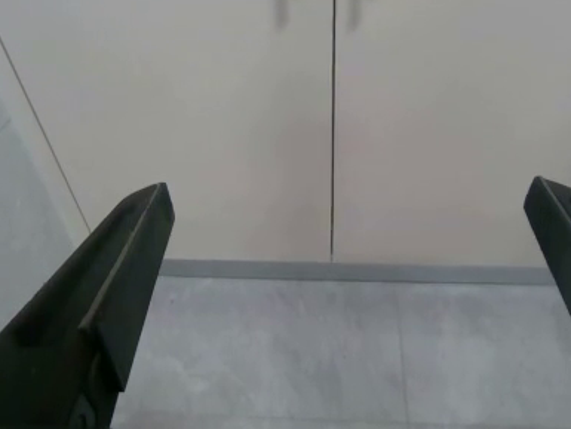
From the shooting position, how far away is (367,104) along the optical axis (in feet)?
2.01

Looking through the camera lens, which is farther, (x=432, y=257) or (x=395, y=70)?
(x=432, y=257)

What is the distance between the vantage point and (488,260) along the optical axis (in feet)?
2.66

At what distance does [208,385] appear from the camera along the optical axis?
82.3 cm

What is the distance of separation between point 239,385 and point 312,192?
354 millimetres

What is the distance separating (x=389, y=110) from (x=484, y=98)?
0.387 feet

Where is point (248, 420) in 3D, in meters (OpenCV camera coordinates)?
(-0.058, 0.329, 0.775)

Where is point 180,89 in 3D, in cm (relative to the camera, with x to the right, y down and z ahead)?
(-13.0, -15.5, 61.6)

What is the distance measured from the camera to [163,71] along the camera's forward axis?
60.1 centimetres

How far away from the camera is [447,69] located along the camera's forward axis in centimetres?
56.8

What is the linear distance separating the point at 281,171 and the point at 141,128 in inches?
7.75

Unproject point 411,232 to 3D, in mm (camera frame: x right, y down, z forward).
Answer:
(204, 29, 773)

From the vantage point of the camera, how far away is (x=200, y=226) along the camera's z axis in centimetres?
79.2

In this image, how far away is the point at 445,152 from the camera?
65.5 cm

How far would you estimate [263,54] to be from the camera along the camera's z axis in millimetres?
574

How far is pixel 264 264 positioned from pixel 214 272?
11.3cm

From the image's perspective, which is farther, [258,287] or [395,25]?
[258,287]

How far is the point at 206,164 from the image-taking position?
699 mm

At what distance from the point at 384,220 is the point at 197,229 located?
30.1cm

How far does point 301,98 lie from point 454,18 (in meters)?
0.20

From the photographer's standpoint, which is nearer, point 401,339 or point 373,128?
point 373,128
